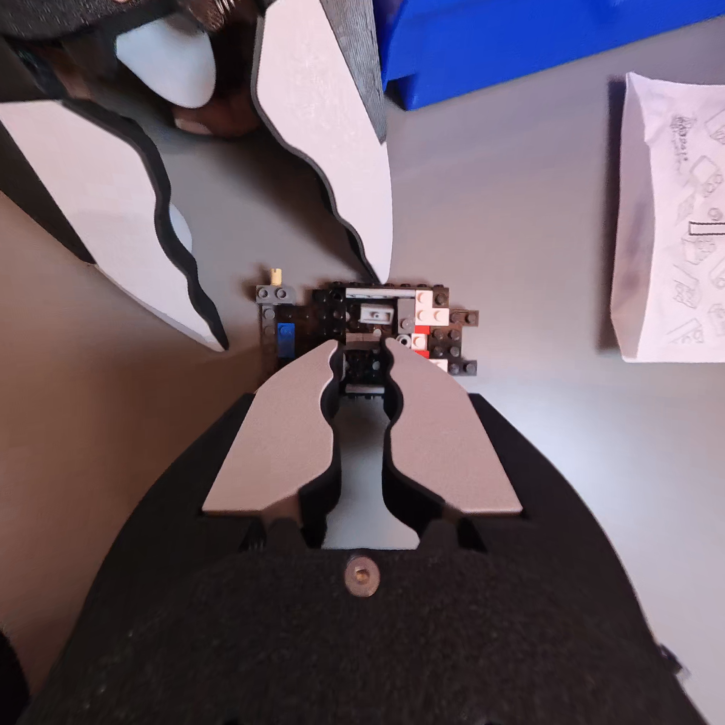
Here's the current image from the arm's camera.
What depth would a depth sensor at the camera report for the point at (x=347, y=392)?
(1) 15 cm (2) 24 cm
(1) 15 cm

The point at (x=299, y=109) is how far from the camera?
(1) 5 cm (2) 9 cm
(2) 9 cm

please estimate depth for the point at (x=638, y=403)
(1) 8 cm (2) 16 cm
(2) 16 cm

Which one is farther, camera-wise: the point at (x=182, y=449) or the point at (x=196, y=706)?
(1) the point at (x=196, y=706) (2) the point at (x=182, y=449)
(2) the point at (x=182, y=449)

